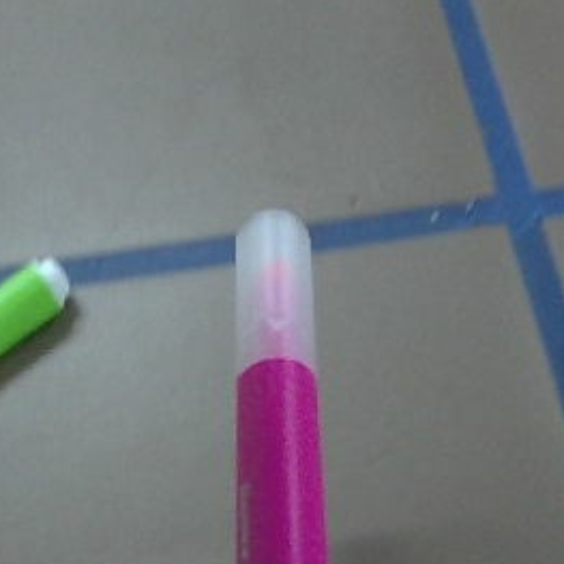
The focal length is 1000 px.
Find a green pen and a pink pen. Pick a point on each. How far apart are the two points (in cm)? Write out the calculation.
Green pen: at (24, 303), depth ≈ 27.3 cm
Pink pen: at (282, 517), depth ≈ 16.6 cm
Difference across the image ≈ 7.2 cm
Depth difference = 27.3 − 16.6 = 10.7 cm
Distance = √(difference across the image² + depth difference²) = √(7.2² + 10.7²) = 12.9 cm
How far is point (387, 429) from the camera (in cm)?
25.6
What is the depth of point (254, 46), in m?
0.330
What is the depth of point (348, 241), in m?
0.287
